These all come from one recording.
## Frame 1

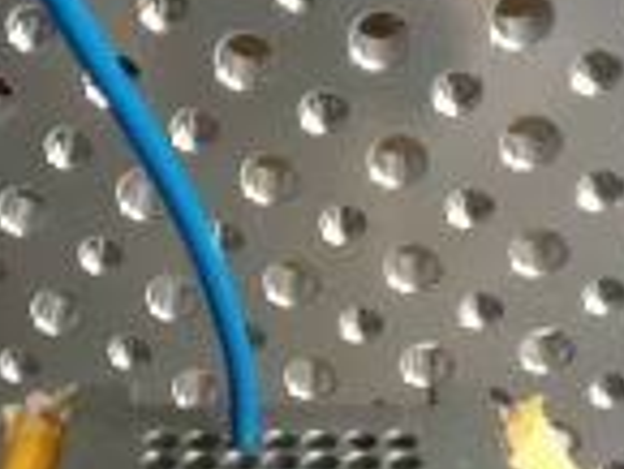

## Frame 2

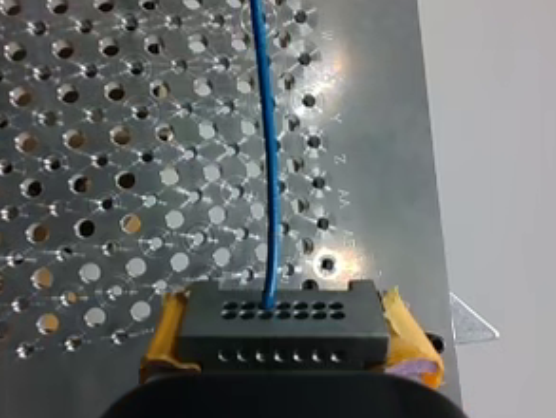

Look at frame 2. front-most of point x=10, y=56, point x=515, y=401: Point x=10, y=56
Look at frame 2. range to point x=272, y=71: 27.6 cm
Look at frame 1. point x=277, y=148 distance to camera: 19.9 cm
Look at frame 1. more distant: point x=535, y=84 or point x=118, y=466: Point x=535, y=84
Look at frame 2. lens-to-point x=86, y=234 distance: 25.6 cm
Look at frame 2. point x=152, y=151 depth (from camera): 26.3 cm
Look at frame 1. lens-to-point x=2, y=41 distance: 19.0 cm
